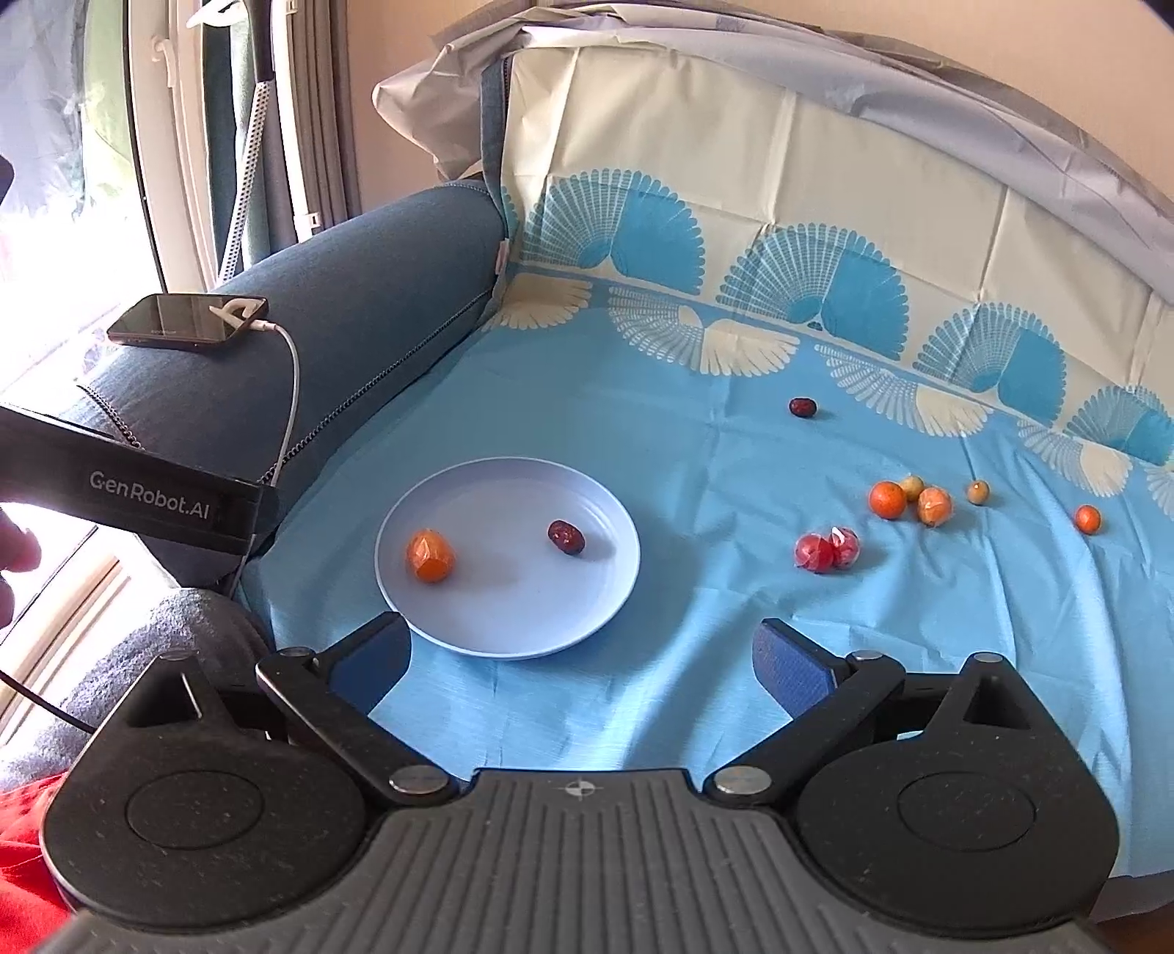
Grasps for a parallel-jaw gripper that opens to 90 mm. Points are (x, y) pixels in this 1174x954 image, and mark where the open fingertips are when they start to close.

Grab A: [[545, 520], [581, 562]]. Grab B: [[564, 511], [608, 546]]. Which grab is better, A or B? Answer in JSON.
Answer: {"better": "A", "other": "misses"}

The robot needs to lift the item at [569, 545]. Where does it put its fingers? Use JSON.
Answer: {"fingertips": [[534, 525], [597, 557]]}

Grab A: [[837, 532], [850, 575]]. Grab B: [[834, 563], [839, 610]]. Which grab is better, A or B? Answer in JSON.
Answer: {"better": "A", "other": "finger_hits_object"}

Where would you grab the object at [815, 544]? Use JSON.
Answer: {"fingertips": [[779, 548], [869, 557]]}

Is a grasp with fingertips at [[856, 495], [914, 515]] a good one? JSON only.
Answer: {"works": true}

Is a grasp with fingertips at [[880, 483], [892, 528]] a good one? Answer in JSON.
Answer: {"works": true}

